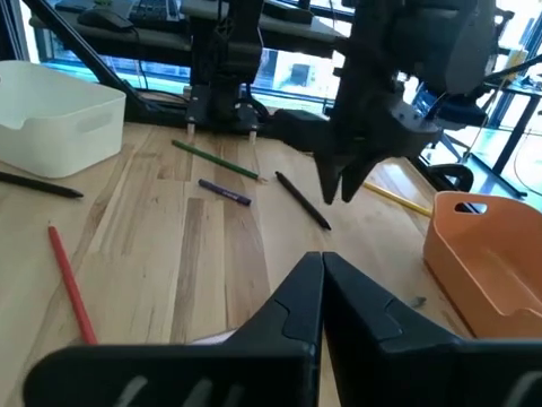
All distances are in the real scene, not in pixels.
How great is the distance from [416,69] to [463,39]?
4.9cm

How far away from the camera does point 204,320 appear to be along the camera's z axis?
0.316 metres

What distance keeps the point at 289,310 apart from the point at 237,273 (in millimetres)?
306

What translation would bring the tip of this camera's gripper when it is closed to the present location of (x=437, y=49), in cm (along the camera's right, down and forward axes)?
(12.8, -15.2, 19.9)

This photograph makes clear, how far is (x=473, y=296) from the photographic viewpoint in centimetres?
34.0

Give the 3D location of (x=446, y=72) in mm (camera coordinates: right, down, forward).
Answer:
(149, -111, 301)

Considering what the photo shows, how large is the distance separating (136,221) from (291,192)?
211 mm

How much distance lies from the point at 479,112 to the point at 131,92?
297.3 cm

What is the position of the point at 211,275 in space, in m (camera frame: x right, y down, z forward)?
(-0.057, 0.070, 0.360)

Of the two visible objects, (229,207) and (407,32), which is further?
(229,207)

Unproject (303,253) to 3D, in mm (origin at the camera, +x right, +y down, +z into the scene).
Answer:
(37, 57, 412)

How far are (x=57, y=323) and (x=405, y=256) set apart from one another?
36.4cm

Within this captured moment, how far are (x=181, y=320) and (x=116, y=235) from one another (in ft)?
0.429

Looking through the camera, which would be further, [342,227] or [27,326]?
[342,227]

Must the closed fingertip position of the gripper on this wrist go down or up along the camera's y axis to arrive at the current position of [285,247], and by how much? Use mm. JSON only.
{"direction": "down", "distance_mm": 31}

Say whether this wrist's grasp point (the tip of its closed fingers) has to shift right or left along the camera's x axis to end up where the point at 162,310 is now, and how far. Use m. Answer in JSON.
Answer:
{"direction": "left", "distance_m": 0.109}

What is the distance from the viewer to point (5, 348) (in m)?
0.268

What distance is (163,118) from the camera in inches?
24.92

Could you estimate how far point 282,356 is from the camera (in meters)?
0.035

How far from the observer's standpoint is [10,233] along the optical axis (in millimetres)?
363

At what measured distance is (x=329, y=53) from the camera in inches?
39.16

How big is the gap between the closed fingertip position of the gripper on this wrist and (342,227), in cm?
36.9

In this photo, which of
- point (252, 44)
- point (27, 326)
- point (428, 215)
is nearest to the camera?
point (27, 326)

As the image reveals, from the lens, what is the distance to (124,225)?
40.3 centimetres

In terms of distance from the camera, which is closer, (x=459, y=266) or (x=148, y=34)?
(x=459, y=266)

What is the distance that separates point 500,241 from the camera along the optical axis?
1.496ft

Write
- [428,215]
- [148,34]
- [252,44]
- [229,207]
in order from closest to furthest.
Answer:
[229,207], [428,215], [252,44], [148,34]
